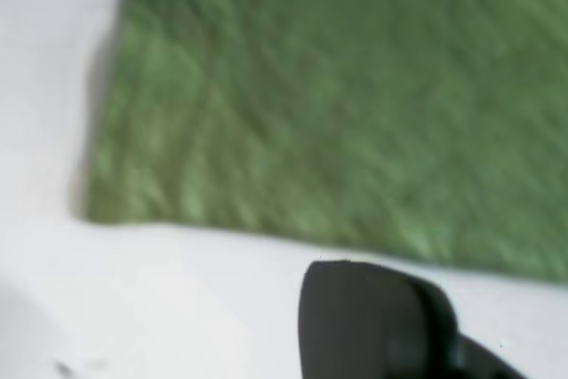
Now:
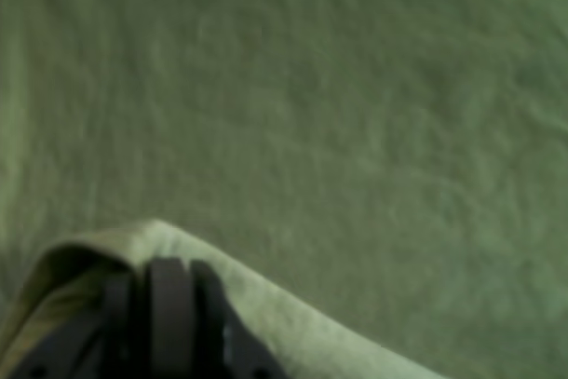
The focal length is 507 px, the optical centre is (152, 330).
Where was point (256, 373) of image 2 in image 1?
on the gripper
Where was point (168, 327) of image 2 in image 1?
moved
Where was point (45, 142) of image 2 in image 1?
out of view
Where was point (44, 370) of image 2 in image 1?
on the gripper
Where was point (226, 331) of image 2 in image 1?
on the gripper
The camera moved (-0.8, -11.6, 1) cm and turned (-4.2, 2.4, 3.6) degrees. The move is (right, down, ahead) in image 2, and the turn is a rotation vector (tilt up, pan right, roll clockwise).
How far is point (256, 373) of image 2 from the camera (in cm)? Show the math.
In image 1: it moves with the camera, so can't triangulate
Depth ≈ 8.8 cm
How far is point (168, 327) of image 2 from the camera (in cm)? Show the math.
In image 1: it moved, so can't triangulate
Depth ≈ 9.4 cm
